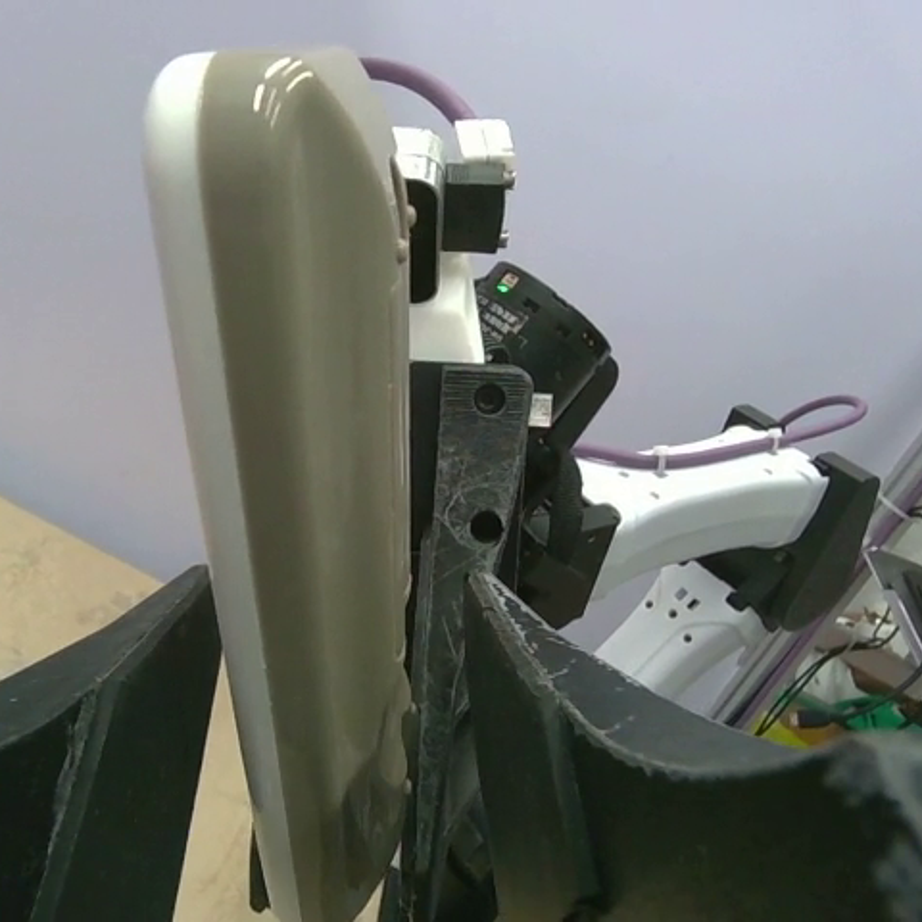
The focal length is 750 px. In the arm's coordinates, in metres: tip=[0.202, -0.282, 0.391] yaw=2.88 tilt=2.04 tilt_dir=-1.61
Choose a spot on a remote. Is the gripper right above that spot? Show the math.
Remote: pixel (304, 481)
Spot straight below the gripper: below the picture
Gap right in the picture ≈ -0.019 m
Gap up in the picture ≈ -0.057 m (measured parallel to the ground, though from here the point appears above the landing spot)
Picture right, in the arm's axes = (cos(yaw), sin(yaw)) = (cos(2.88), sin(2.88)) = (-0.966, 0.259)
Picture up, in the arm's axes = (-sin(yaw), cos(yaw)) = (-0.259, -0.966)
Move = gap right * picture right + gap up * picture up = -0.019 * (-0.966, 0.259) + (-0.057) * (-0.259, -0.966) = (0.033, 0.050) m
Target = tip + move = (0.202, -0.282) + (0.033, 0.050) = (0.235, -0.232) m
Distance to move = sqrt(0.033^2 + 0.050^2) = 0.060 m
Lined up (within 0.02 m)? 0.060 >= 0.02, so no
